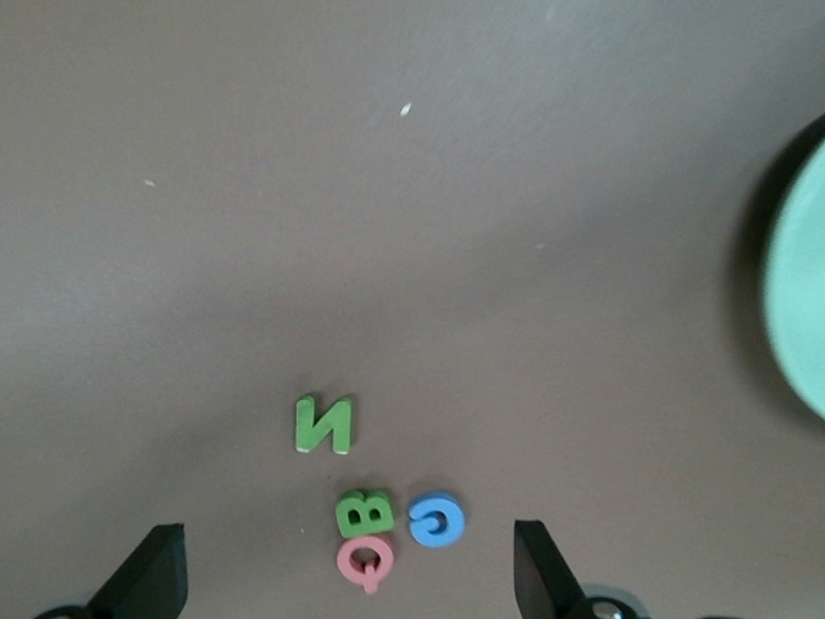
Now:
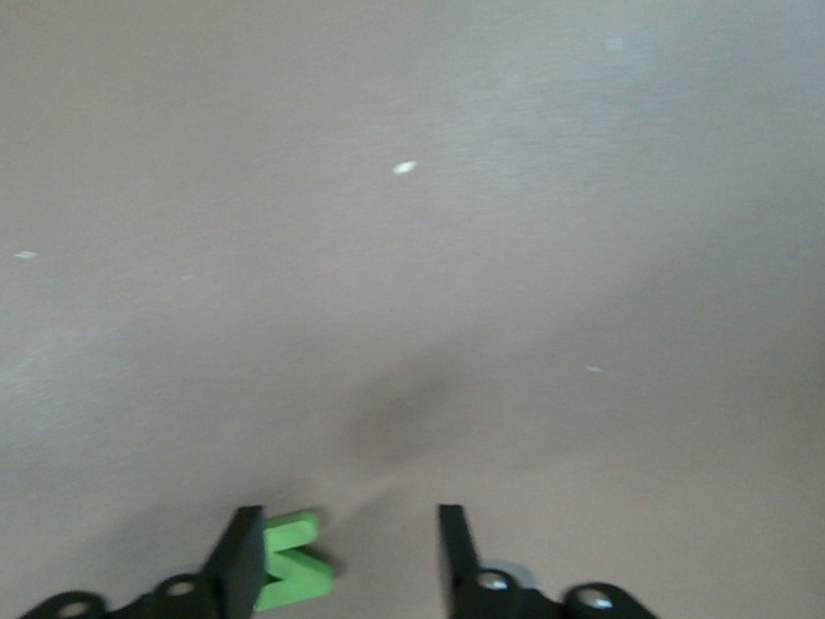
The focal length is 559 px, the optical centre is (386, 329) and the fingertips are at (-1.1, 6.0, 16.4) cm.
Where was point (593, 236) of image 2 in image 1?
[537, 154]
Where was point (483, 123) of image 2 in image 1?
[459, 75]
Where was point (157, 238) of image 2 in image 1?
[237, 167]
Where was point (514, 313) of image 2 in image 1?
[482, 209]
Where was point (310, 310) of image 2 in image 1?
[344, 213]
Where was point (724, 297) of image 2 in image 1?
[631, 192]
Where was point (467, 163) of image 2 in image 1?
[448, 104]
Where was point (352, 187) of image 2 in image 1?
[370, 125]
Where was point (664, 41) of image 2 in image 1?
[585, 11]
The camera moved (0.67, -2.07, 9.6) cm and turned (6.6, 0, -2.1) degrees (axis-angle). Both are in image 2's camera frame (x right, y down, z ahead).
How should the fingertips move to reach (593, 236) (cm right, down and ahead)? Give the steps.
In image 1: (537, 154)
Lens distortion: small
Without the rotation = (537, 154) rotated by (-6.6, 0, 2.1) degrees = (538, 228)
Disparity in x = 538 − 593 = -55 px
Pixels from centre = 538 − 386 = 152 px
Depth = (focal length × move right − pixels from centre × move ahead) ÷ disparity = (559 × 0.67 − 152 × 9.6) ÷ (-55) = (374.53 − 1459.2) ÷ (-55) = -1084.67 ÷ (-55) = 19.7 cm
Right of the camera = (x − centre x) × depth ÷ focal length = (593 − 386) × 19.7 ÷ 559 = 7.3 cm
Down from the camera = (y − centre y) × depth ÷ focal length = (236 − 329) × 19.7 ÷ 559 = -3.3 cm
From the fingertips = (right, down, depth) − fingertips = (7.3, -3.3, 19.7) − (-1.1, 6.0, 16.4) = (8.4, -9.3, 3.3) cm
Would closing now pinch that exact spot? no
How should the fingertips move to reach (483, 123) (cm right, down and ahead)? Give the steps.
In image 1: (459, 75)
Lens distortion: small
Without the rotation = (459, 75) rotated by (-6.6, 0, 2.1) degrees = (464, 152)
Disparity in y = 152 − 123 = 29 px
Pixels from centre = 152 − 329 = -177 px
Depth = (focal length × move down − pixels from centre × move ahead) ÷ disparity = (559 × (-2.07) − (-177) × 9.6) ÷ 29 = (-1157.13 − (-1699.2)) ÷ 29 = 542.07 ÷ 29 = 18.7 cm
Right of the camera = (x − centre x) × depth ÷ focal length = (483 − 386) × 18.7 ÷ 559 = 3.2 cm
Down from the camera = (y − centre y) × depth ÷ focal length = (123 − 329) × 18.7 ÷ 559 = -6.9 cm
From the fingertips = (right, down, depth) − fingertips = (3.2, -6.9, 18.7) − (-1.1, 6.0, 16.4) = (4.3, -12.9, 2.3) cm
Would closing now pinch that exact spot? no
